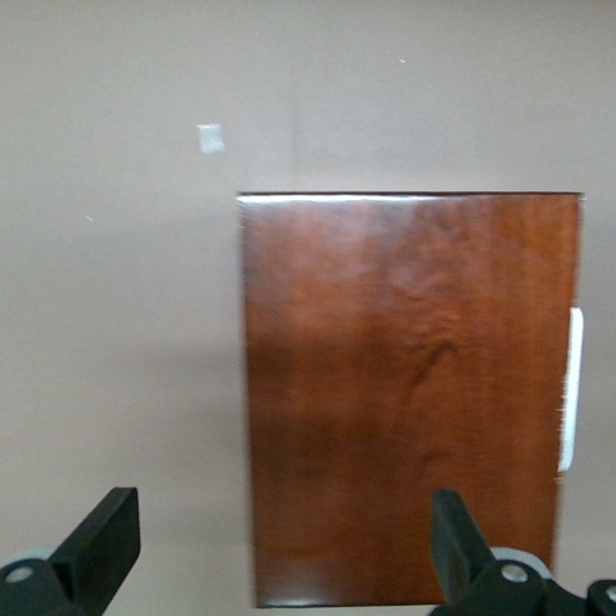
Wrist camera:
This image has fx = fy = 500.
tcp to the mahogany box located at (411, 399) along the approach axis, how far
In centimeters, please.
=> 22.4 cm
So is the mahogany box located at (411, 399) left of the fingers, or right of them?
=> right
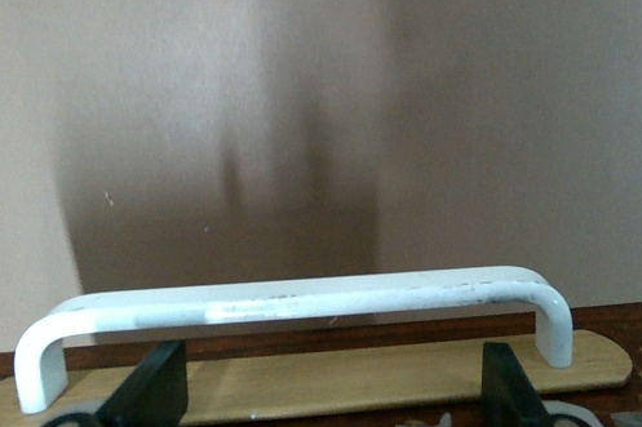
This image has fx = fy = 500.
So is the handle located at (297, 297) left of the fingers, or right of them?
=> left
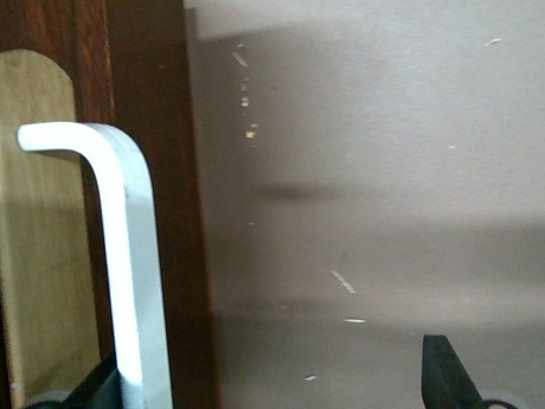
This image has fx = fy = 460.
So is the handle located at (130, 274) left of the fingers, or right of them?
=> left
